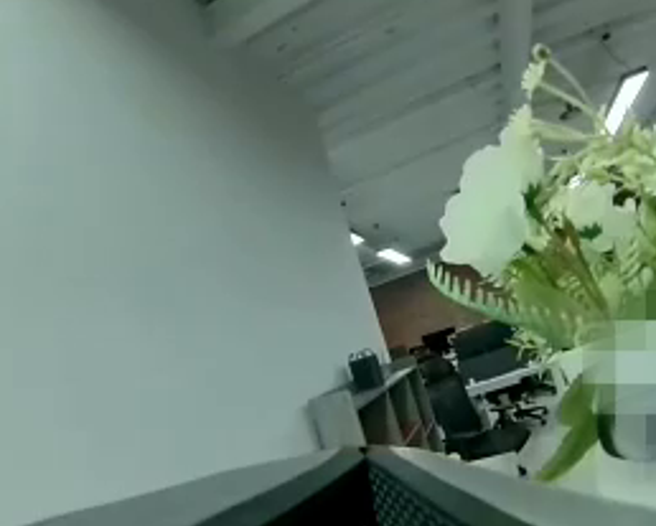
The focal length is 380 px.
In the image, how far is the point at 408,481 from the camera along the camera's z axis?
85mm

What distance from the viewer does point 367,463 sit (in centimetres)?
9.8

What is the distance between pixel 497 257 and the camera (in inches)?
5.53

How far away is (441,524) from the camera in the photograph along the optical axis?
0.069 meters

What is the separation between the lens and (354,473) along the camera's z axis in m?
0.096

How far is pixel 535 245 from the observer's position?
14.0 cm

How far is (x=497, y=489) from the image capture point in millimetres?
77
